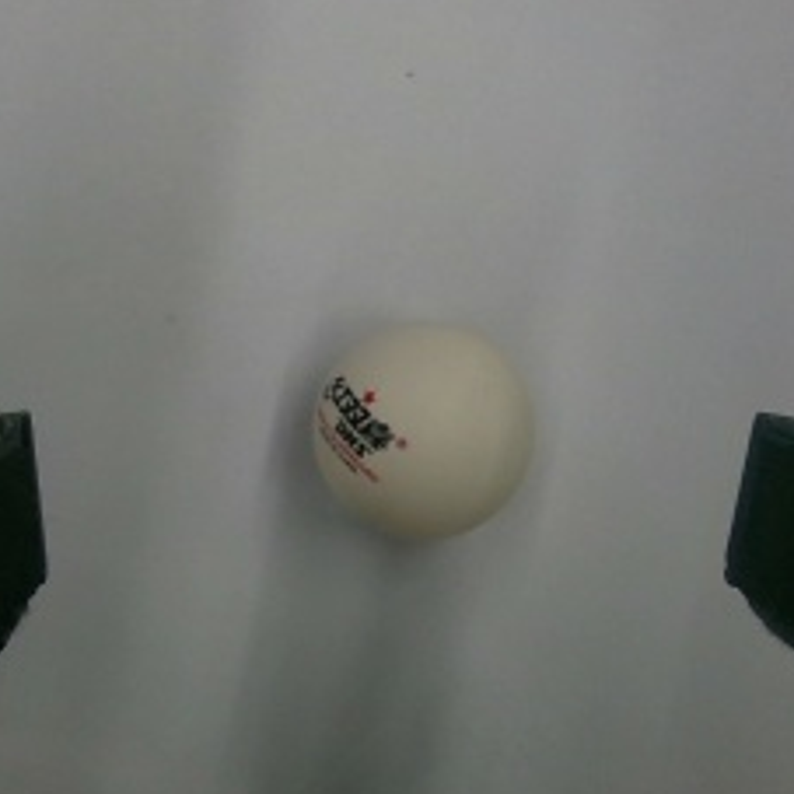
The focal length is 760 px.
To grasp the ball near [424, 435], what opening width is needed? Measure in mm. Leave out the unit.

37

What is the depth value of the ball near [424, 435]? Measure in mm. Leave out the unit.

121

